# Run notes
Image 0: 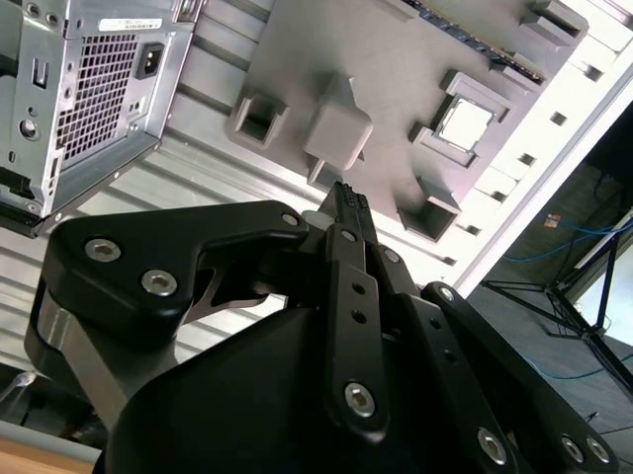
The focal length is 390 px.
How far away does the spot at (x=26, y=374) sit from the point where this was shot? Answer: 0.531 meters
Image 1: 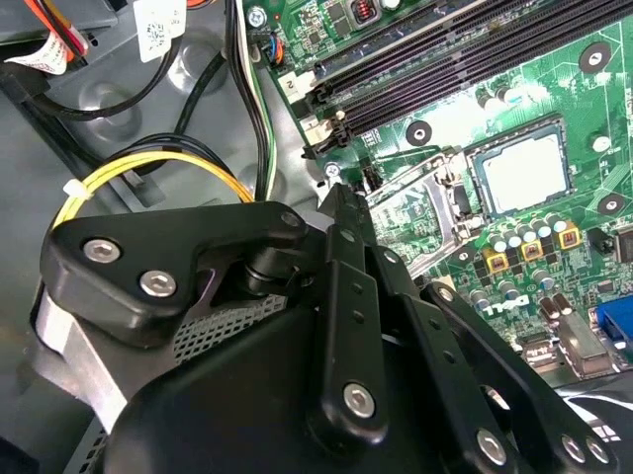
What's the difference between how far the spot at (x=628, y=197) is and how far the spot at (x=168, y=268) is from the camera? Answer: 0.116 meters
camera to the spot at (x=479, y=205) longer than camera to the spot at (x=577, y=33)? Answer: Yes
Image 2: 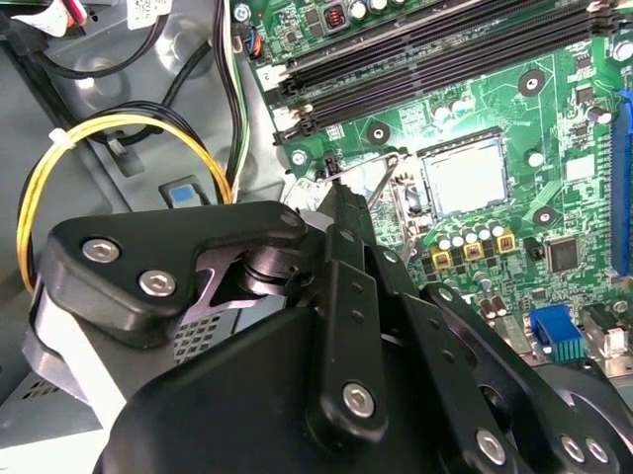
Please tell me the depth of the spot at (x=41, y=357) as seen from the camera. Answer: 0.081 meters
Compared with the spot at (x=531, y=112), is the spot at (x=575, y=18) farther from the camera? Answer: No
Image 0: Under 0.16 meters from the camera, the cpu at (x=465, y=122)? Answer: No
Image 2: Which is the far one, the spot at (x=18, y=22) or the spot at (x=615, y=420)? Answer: The spot at (x=615, y=420)
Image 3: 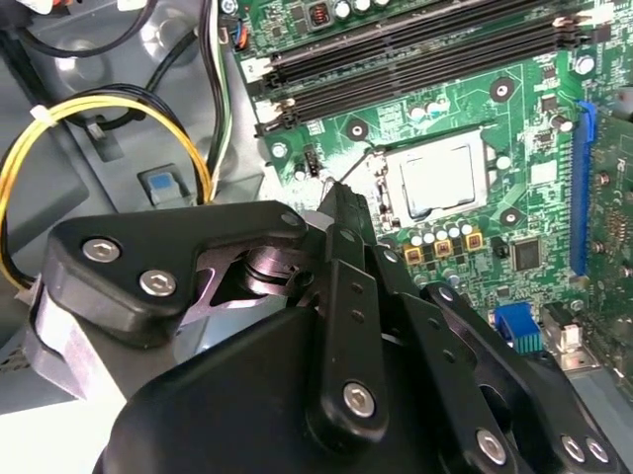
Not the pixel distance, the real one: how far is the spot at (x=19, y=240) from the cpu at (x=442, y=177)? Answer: 0.210 meters
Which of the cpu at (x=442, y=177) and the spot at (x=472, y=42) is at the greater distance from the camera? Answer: The cpu at (x=442, y=177)
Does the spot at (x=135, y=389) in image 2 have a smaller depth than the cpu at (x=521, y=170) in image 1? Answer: Yes
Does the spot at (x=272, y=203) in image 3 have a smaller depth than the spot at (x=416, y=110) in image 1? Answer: Yes
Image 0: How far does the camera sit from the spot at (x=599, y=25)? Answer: 0.295 meters
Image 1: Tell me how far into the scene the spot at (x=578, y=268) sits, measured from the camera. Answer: 0.217 meters
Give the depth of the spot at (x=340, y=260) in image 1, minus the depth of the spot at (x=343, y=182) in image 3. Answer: -0.121 meters
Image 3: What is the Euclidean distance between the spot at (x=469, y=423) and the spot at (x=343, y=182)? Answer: 0.168 meters
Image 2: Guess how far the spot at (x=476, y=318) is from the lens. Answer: 0.114 meters
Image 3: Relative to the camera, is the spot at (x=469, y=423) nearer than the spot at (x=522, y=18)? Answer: Yes
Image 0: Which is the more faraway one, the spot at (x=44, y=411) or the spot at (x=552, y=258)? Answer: The spot at (x=44, y=411)
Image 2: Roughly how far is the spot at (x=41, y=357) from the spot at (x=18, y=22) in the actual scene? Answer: 0.119 meters
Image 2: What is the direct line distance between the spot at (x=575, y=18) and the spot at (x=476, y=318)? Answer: 0.144 meters
